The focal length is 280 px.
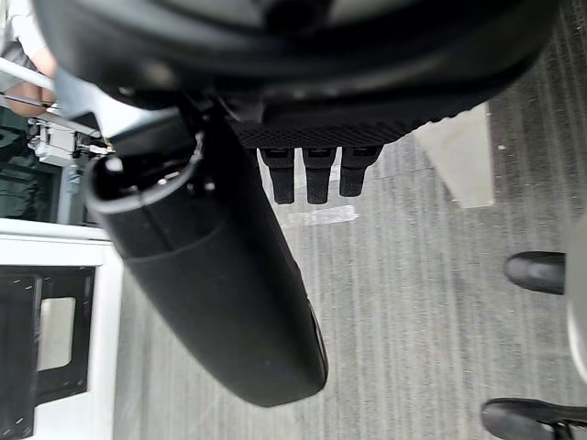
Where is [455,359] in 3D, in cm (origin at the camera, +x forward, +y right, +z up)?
(55.0, 31.4, -26.8)

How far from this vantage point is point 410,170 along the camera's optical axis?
644 mm

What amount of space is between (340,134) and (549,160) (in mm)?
616

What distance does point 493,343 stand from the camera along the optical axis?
517 mm

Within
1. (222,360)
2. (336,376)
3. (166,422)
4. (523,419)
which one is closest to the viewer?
(222,360)

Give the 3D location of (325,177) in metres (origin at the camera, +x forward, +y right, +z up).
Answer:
(0.162, 0.016, 0.028)

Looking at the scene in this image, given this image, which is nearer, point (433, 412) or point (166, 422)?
point (433, 412)

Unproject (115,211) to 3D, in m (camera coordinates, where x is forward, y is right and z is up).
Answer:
(0.046, -0.031, 0.002)

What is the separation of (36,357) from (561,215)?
1.455 metres

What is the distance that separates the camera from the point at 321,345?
0.270ft

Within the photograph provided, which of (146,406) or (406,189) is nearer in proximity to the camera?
(406,189)

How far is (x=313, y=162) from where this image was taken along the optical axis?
0.145 metres

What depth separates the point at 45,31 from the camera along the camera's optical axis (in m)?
0.042

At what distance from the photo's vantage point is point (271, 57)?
0.043 metres

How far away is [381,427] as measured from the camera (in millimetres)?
615

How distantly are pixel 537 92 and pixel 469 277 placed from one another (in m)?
0.378

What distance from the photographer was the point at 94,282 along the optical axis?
130.7cm

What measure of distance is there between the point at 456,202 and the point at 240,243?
62.9cm

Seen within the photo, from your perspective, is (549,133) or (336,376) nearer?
(549,133)

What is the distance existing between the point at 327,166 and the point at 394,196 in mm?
553

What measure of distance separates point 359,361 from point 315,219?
378mm

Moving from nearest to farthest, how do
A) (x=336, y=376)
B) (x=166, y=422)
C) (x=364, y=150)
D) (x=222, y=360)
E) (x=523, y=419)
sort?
(x=222, y=360), (x=364, y=150), (x=523, y=419), (x=336, y=376), (x=166, y=422)

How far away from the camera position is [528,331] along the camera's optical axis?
1.608 feet
